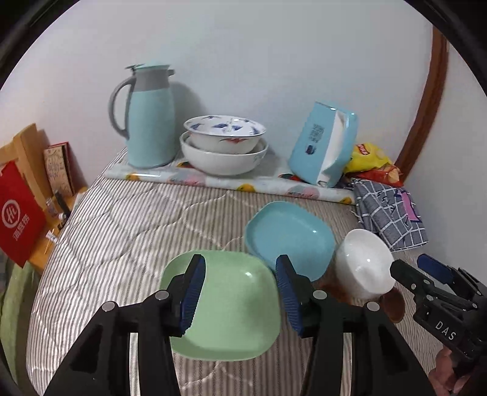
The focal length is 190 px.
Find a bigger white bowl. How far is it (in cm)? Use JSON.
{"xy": [217, 164], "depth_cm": 34.1}
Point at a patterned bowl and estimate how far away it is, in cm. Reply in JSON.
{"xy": [224, 140], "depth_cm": 32.5}
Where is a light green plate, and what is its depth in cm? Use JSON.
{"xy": [237, 315], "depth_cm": 20.9}
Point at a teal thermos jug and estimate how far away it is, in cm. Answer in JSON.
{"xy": [149, 132], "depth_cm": 34.0}
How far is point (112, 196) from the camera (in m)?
0.320
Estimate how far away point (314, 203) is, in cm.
39.8
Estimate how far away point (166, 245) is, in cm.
27.3
